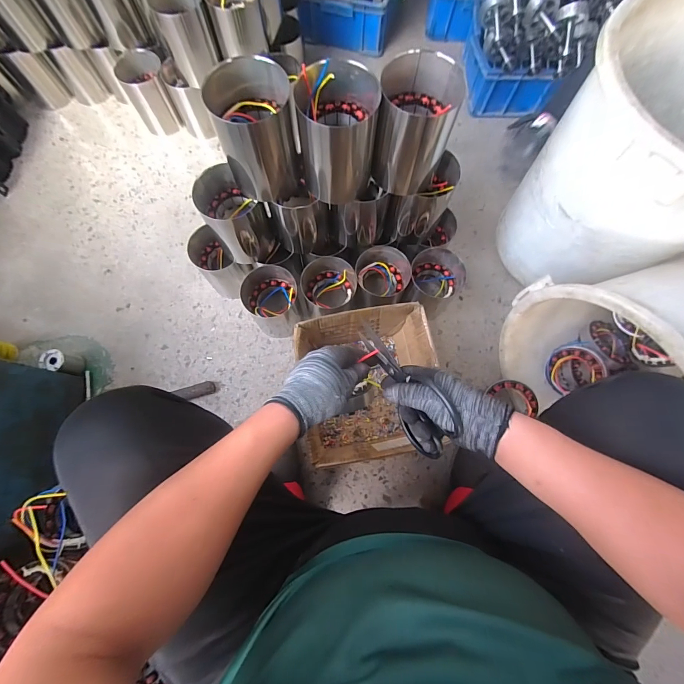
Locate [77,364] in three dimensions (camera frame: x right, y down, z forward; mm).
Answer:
(-627, 54, 817)

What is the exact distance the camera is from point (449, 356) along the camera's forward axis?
2.849 feet

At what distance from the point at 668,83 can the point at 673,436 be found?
73.6 cm

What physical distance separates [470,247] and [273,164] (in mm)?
597

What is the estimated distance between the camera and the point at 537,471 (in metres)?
0.35

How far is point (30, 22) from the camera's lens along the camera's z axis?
861mm

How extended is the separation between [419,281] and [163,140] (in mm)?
879

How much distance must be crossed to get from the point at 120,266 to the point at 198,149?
0.42m

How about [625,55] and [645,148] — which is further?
[625,55]

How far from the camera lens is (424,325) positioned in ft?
2.42

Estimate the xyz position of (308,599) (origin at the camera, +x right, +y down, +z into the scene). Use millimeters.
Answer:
(-31, 240, 320)

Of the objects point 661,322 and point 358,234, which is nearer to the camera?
point 661,322

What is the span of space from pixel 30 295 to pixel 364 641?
1.08m

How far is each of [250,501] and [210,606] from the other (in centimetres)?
12.2

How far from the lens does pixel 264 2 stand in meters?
0.86

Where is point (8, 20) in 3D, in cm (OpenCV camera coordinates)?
(-82.2, -79.2, 84.9)

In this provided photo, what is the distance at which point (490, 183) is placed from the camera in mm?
1004

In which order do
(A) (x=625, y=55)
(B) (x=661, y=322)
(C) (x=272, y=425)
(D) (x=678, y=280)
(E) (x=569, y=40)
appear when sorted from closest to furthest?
(C) (x=272, y=425), (B) (x=661, y=322), (D) (x=678, y=280), (A) (x=625, y=55), (E) (x=569, y=40)

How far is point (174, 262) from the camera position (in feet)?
3.00

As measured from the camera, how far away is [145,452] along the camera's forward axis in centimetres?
40.3

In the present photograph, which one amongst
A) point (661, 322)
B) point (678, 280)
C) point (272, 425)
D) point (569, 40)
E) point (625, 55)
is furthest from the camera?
point (569, 40)

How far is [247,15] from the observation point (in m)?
0.79
